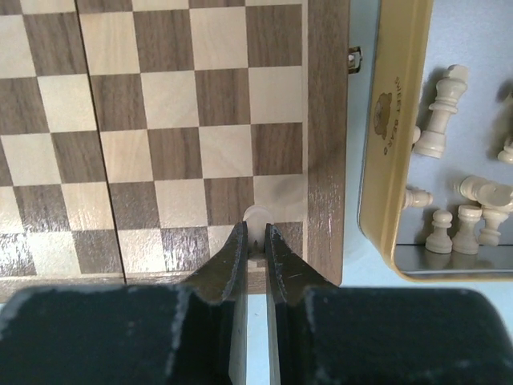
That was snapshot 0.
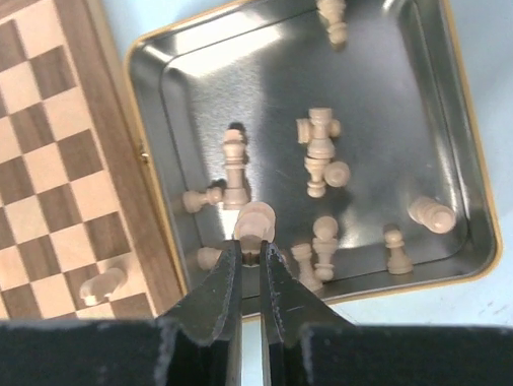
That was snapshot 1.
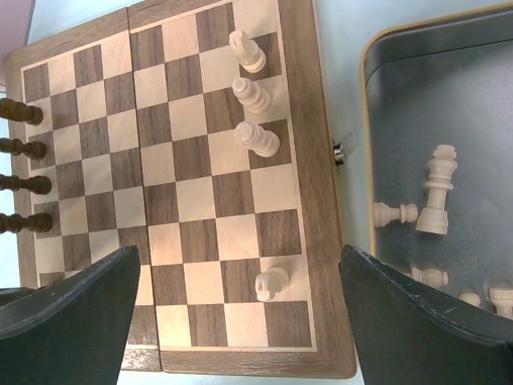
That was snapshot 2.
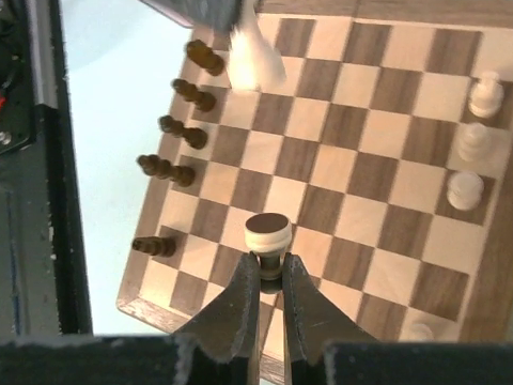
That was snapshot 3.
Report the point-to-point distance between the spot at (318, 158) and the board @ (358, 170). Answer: approximately 3.1 cm
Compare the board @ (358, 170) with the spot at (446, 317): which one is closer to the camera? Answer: the spot at (446, 317)
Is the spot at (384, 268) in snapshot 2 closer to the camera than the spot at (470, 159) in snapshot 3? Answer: yes
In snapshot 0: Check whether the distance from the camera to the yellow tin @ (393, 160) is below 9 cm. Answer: no
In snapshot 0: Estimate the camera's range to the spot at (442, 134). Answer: approximately 18.6 cm
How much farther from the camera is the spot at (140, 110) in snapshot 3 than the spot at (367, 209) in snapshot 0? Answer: 21.3 cm
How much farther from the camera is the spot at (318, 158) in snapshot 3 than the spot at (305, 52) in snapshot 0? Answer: 13.1 cm
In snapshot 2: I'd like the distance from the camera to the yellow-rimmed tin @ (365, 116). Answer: approximately 21.9 cm
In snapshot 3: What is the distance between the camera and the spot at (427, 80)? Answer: approximately 27.5 cm
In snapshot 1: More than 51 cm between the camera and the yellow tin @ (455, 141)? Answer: no
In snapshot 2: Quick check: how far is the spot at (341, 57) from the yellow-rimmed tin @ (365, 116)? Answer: approximately 8.2 cm
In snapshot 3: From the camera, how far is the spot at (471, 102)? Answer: approximately 25.1 cm
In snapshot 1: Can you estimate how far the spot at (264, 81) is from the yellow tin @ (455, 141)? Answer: approximately 12.9 cm
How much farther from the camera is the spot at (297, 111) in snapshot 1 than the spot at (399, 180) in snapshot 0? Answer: 11.2 cm
